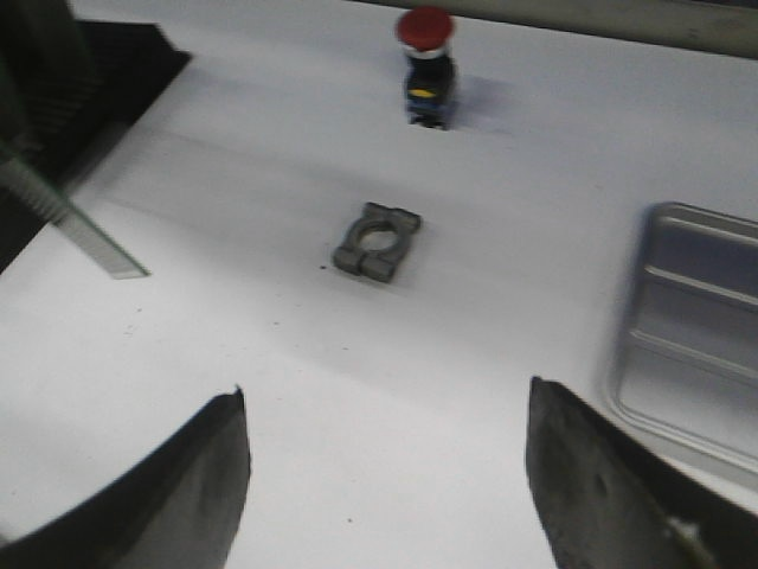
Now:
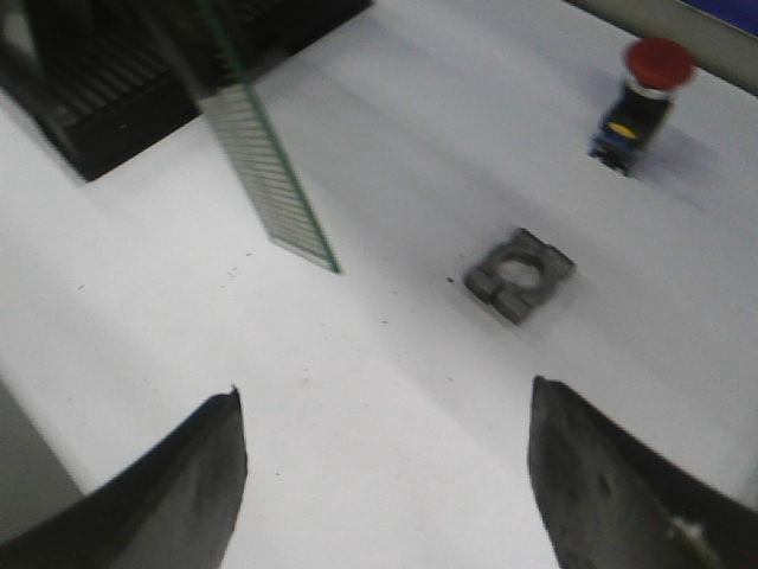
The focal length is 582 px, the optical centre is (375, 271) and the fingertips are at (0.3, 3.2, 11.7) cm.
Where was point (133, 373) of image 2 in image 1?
[66, 450]
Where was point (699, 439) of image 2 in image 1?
[569, 322]
